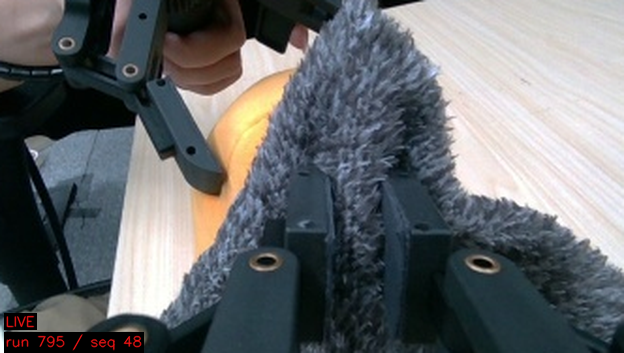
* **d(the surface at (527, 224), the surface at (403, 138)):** 35 mm.
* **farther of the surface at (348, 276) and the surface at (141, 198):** The surface at (141, 198).
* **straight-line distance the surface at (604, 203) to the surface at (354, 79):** 229 mm.
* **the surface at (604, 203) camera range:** 245 mm.
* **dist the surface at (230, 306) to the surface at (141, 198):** 267 mm.
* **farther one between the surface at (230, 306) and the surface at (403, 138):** The surface at (403, 138).
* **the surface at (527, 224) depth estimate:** 96 mm.
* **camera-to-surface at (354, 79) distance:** 92 mm.
